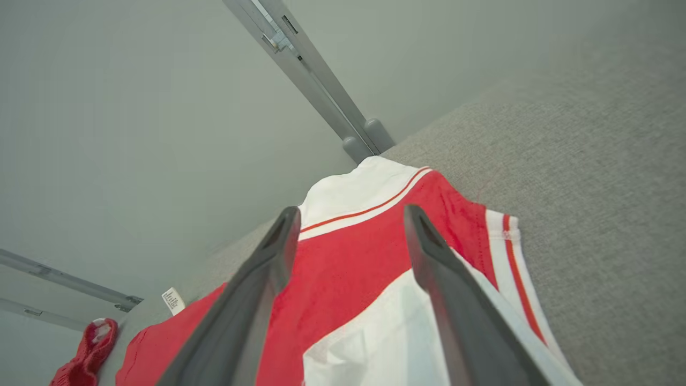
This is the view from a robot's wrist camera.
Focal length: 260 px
Input: Let me know the depth of point x=436, y=190. I need it in inches. Use a full sentence.
Output: From where the picture was taken, point x=436, y=190 is about 7.9 inches away.
Input: Please compute the straight-line distance between point x=436, y=190 and point x=173, y=141. I need it in inches. Tell me briefly.
Output: Straight-line distance, point x=436, y=190 to point x=173, y=141: 21.4 inches.
Input: Can you tell how far point x=508, y=120 is from the camera in inches? Use a full sentence.
Output: In camera coordinates, point x=508, y=120 has a depth of 8.4 inches.
Input: Range to point x=173, y=141 in inches? Use a full sentence.
Output: The depth of point x=173, y=141 is 21.0 inches.
Input: Estimate the distance between the camera and point x=464, y=95. I need it in inches. Use a full sentence.
Output: Looking through the camera, point x=464, y=95 is about 22.0 inches away.
Input: What's the difference between how far point x=454, y=80 is and how far point x=409, y=297 is from the camera in inches? Use a full sentence.
Output: The distance from the camera to point x=454, y=80 exceeds that to point x=409, y=297 by 14.7 inches.
